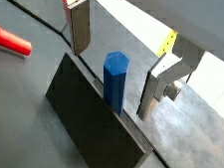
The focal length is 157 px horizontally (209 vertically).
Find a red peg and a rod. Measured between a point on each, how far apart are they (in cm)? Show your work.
Red peg: pixel (2, 35), depth ≈ 18.3 cm
Rod: pixel (116, 80), depth ≈ 13.2 cm
Offset across the image ≈ 13.7 cm
Depth offset = 18.3 − 13.2 = 5.1 cm
Total distance = √(offset across the image² + depth offset²) = √(13.7² + 5.1²) = 14.6 cm
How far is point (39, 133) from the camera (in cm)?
14.1
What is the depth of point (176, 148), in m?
0.349
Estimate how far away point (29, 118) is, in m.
0.145
